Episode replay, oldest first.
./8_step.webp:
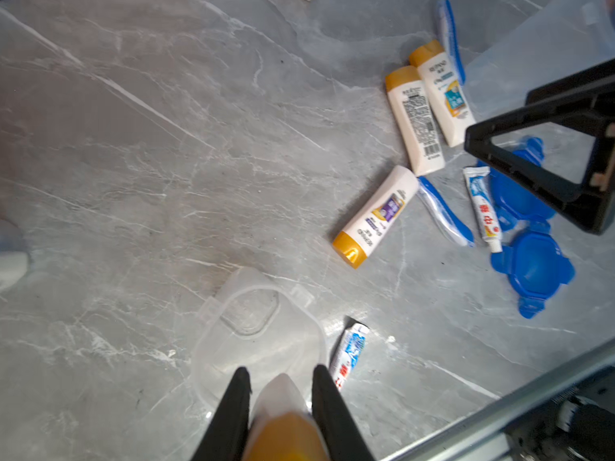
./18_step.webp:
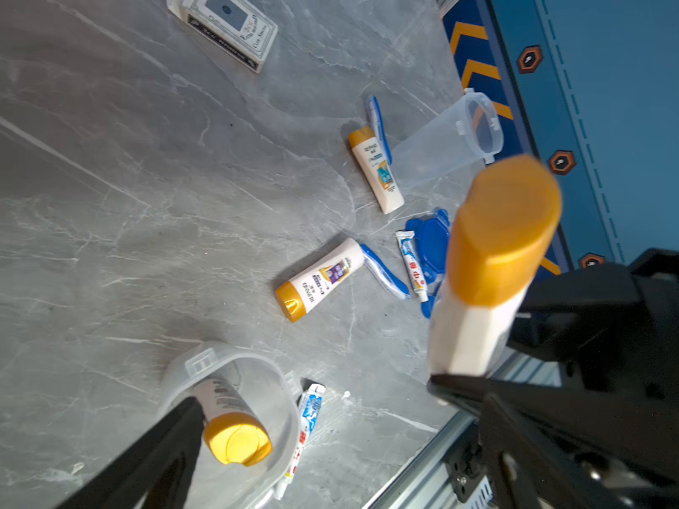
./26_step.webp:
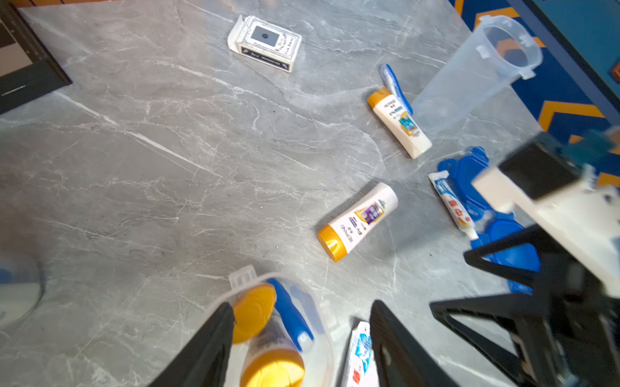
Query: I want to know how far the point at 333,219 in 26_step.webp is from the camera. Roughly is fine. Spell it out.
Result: Twenty-eight centimetres.
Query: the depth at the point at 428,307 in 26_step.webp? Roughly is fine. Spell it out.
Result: Twenty-eight centimetres.
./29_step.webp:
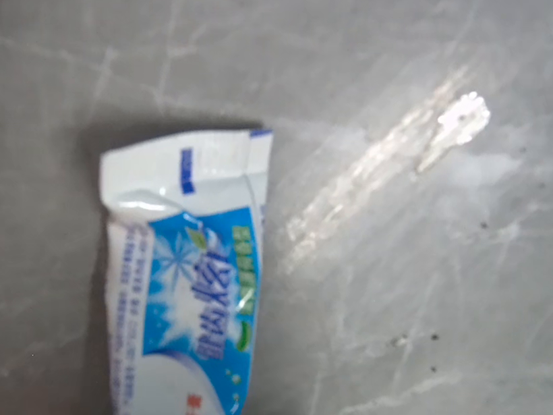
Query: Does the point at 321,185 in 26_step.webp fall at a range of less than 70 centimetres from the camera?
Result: Yes.
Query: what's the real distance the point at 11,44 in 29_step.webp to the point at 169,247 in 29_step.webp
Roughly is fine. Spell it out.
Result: Four centimetres.
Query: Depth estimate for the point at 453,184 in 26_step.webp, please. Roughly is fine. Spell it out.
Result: Thirty-four centimetres.
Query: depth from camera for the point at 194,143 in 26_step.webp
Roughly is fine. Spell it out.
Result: Twenty-nine centimetres.
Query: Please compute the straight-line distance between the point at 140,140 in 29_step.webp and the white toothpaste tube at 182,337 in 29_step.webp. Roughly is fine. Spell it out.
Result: Three centimetres.
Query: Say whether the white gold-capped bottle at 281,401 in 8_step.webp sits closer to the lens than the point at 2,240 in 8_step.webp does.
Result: Yes.
